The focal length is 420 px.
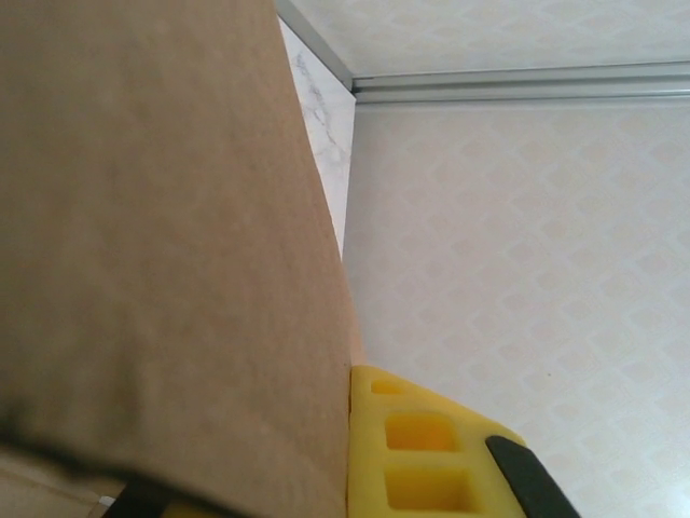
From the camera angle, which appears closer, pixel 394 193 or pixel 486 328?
pixel 486 328

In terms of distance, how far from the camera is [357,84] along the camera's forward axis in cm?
58.9

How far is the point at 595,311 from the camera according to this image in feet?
1.687

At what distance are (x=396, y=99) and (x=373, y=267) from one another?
23.6 cm

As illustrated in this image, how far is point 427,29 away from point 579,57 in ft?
0.589

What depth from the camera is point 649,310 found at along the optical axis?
494 mm

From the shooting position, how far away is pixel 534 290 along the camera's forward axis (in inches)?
21.19

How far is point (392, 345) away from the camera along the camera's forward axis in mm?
602

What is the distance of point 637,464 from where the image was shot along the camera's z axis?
500 millimetres

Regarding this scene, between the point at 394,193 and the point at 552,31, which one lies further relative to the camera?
the point at 394,193

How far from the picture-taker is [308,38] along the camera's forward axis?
0.432 m

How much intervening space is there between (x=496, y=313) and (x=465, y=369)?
0.286ft

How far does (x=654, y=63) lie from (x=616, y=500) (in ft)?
1.683

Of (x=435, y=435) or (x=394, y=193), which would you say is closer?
(x=435, y=435)

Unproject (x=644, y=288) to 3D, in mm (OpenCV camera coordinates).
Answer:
(357, 37, 495)

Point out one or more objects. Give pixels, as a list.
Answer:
- cardboard [163,248]

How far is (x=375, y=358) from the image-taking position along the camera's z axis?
61.0cm

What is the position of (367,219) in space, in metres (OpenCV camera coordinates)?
(0.034, -0.054, 0.611)
